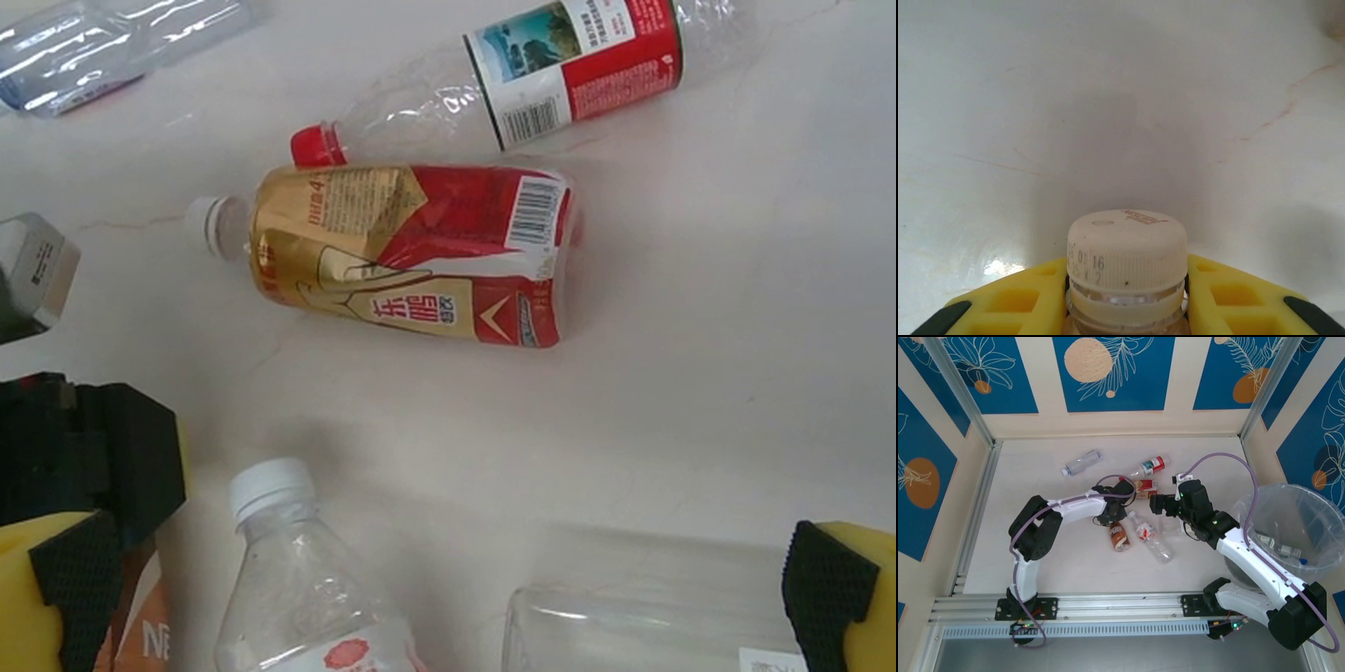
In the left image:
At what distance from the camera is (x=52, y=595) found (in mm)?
81

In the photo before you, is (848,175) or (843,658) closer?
(843,658)

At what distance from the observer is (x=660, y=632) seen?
0.257 meters

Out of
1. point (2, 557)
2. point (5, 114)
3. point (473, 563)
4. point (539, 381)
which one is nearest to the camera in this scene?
point (2, 557)

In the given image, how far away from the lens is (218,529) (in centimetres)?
30.6

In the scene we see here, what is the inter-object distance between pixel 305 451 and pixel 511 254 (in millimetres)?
133

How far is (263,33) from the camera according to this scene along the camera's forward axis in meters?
0.434

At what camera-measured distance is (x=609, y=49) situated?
298 millimetres

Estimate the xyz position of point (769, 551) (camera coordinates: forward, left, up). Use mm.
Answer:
(261, -121, -81)

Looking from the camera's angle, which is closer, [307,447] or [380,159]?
[307,447]

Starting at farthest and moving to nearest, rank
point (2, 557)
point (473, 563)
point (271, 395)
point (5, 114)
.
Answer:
point (5, 114) > point (271, 395) > point (473, 563) > point (2, 557)

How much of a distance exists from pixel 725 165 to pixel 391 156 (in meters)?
0.163

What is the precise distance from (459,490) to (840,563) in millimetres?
216

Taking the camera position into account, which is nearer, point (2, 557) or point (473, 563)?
point (2, 557)

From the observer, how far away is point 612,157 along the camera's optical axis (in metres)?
0.344

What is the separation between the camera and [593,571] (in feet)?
0.885

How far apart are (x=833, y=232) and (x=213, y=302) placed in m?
0.301

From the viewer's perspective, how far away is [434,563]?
28.2 centimetres

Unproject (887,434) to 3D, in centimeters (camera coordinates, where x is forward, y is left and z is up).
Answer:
(26.8, -17.2, -3.8)

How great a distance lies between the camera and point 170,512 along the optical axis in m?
0.261

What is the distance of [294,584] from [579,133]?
253 mm

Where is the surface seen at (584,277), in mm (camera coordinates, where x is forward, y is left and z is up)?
(320, -64, 27)

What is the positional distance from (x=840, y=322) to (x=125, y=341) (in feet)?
1.124
